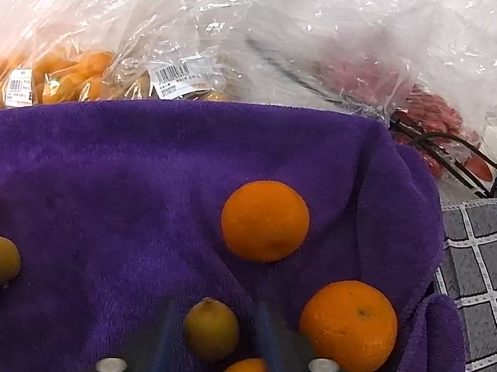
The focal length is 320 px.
(1) Is the breadth of the yellow-green fruit at pixel (212,329) smaller than 1.5 in?
Solution: Yep
(2) Please tell me the depth of the yellow-green fruit at pixel (212,329) as seen from the camera. Answer in inches. Leave out the unit.
Solution: 4.7
